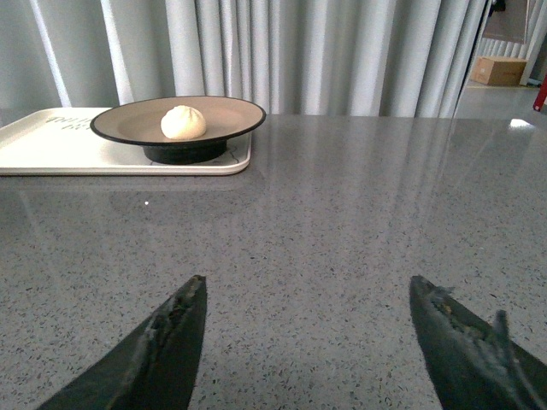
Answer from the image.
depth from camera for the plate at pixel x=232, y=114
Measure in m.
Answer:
Approx. 0.511 m
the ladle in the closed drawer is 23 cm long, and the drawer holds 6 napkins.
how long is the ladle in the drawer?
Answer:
23 cm
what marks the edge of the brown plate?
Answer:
it has a thin dark line around its rim.
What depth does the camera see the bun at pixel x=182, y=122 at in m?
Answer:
Approx. 0.433 m
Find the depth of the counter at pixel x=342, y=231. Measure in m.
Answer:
Approx. 0.319 m
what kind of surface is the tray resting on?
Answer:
a shiny grey speckled counter
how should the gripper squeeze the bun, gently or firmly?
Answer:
gently
